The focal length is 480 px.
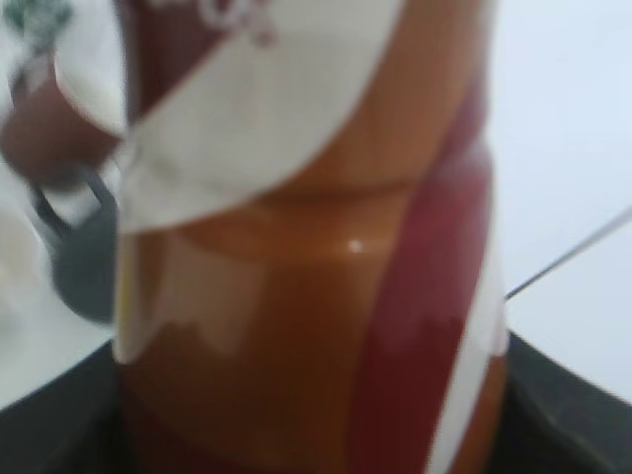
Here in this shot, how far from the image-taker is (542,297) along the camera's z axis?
1.368 ft

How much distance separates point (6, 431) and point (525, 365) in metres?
0.078

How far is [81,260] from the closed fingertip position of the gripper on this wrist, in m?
0.252

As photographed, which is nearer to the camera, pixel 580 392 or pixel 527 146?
pixel 580 392

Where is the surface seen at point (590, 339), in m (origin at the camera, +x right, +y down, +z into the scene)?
(0.226, 0.100, 0.407)

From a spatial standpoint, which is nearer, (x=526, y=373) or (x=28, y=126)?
(x=526, y=373)

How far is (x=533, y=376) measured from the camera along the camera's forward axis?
7.8 centimetres

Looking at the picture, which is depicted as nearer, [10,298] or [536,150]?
[10,298]

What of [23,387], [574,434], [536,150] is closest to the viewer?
[574,434]

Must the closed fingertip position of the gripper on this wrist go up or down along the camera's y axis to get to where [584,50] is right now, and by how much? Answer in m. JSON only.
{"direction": "up", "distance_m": 0.173}

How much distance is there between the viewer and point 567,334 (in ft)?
1.344

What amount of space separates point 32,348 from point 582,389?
308mm

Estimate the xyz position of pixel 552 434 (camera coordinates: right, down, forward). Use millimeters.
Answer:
(30, 27, 62)

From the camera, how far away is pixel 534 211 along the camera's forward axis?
0.427 metres

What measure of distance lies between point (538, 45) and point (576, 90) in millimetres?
51

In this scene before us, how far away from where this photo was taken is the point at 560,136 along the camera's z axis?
0.424m

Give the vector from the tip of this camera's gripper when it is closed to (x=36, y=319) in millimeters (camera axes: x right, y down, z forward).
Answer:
(-173, 37, 181)

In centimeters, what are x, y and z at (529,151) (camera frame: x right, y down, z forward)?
(18.6, -5.9, 42.9)

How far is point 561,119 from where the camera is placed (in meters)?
0.424

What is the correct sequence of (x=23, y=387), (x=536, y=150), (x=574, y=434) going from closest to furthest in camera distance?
1. (x=574, y=434)
2. (x=23, y=387)
3. (x=536, y=150)

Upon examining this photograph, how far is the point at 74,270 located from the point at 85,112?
10.3cm

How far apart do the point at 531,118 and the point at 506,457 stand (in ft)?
1.339

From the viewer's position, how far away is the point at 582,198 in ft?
1.374

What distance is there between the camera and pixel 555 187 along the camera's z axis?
424 millimetres

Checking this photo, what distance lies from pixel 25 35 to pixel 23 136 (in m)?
0.100

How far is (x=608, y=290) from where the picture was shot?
16.32 inches

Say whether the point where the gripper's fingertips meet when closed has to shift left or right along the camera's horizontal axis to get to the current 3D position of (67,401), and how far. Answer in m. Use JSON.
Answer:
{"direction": "left", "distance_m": 0.036}
